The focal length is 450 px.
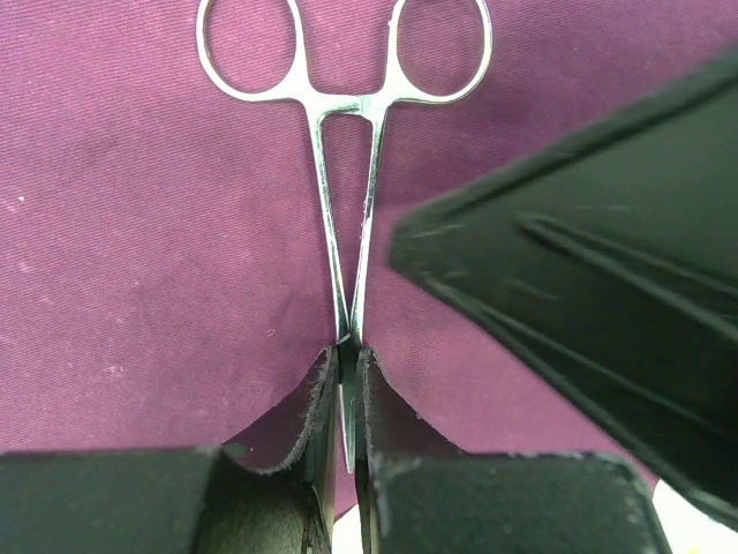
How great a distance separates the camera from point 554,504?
32mm

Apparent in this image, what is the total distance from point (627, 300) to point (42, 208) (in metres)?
0.137

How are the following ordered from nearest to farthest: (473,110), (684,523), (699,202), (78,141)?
(699,202) → (78,141) → (473,110) → (684,523)

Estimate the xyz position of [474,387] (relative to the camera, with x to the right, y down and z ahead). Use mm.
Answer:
(36, 39, 167)

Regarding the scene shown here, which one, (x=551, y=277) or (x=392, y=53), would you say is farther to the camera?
(x=392, y=53)

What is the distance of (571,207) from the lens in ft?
0.255

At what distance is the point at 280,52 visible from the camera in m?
0.118

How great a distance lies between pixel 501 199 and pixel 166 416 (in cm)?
12.1

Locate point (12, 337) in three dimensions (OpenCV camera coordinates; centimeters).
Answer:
(-10.2, 1.6, 12.4)

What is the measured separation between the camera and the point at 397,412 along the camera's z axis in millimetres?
92

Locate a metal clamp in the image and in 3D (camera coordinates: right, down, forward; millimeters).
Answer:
(321,161), at (-16, -34, 128)

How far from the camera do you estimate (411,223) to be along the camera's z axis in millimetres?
100

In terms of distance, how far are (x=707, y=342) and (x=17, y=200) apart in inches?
6.03

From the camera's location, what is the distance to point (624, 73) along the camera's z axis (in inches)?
5.59

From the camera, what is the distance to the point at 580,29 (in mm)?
134

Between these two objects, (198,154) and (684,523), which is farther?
(684,523)

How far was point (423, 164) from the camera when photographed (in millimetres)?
136

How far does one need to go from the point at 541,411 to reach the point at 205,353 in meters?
0.128
